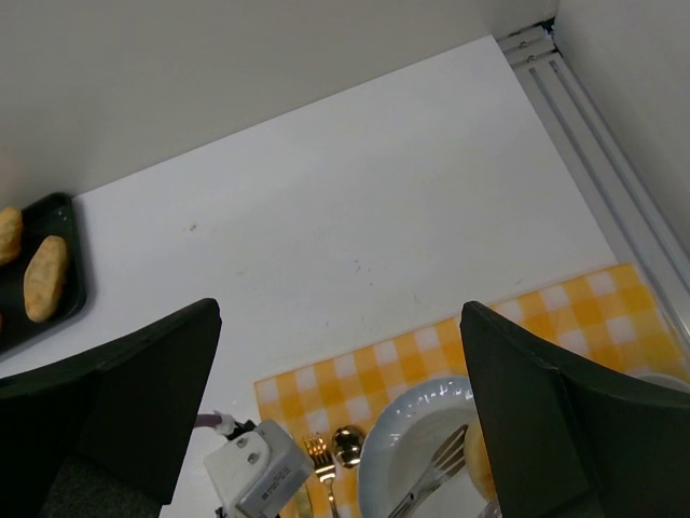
from the camera's view, the yellow checked cloth at (602, 315) is, relative to the white plate at (403, 439), on the right.
Moving the tray at (49, 216) over to the yellow checked cloth at (602, 315) requires a horizontal shift in the frame to the right.
the depth move for the white plate at (403, 439) to reach the tray at (49, 216), relative to the camera, is farther
Which way the bread at (44, 275) moves to reach the white plate at (403, 439), left or right in the image: right.
